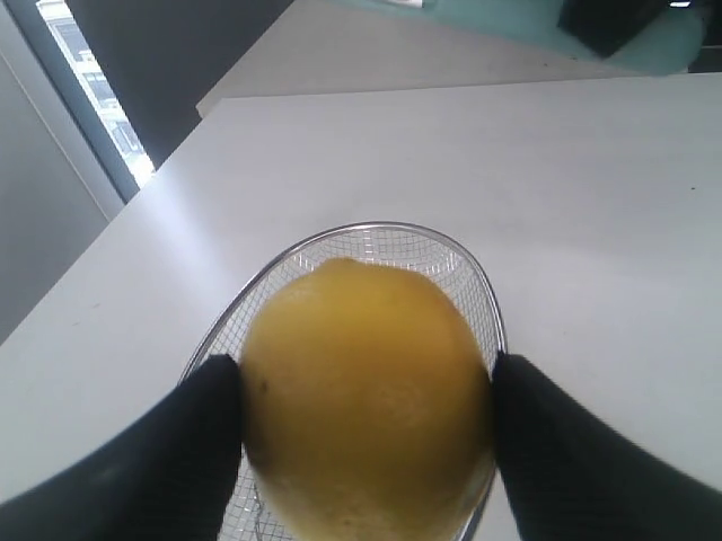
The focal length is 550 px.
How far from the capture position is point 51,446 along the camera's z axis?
43.8 cm

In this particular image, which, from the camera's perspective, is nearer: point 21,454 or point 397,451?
point 397,451

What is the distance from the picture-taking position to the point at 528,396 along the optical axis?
3.80 inches

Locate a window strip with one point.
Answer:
(97, 90)

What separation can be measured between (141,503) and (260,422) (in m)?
0.037

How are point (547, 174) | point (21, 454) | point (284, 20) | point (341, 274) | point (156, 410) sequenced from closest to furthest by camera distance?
point (156, 410) < point (341, 274) < point (21, 454) < point (547, 174) < point (284, 20)

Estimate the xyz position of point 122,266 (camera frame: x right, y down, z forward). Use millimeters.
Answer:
(-253, 23, 598)

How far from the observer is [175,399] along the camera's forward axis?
0.309ft

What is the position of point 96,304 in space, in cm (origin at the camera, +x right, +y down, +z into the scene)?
(-26.1, 5.9, 55.8)

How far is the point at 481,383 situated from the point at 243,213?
545 millimetres

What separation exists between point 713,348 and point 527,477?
35.1 cm

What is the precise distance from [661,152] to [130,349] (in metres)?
0.532

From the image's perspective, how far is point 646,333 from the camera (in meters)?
0.400

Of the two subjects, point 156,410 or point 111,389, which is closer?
point 156,410

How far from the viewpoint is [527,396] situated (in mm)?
97

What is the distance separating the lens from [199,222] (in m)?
0.633

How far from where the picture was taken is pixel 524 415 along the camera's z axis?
98 millimetres

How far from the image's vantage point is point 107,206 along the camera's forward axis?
3.680ft

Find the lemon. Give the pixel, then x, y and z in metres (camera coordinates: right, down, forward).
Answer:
(367, 396), at (0.001, 0.027, 0.099)
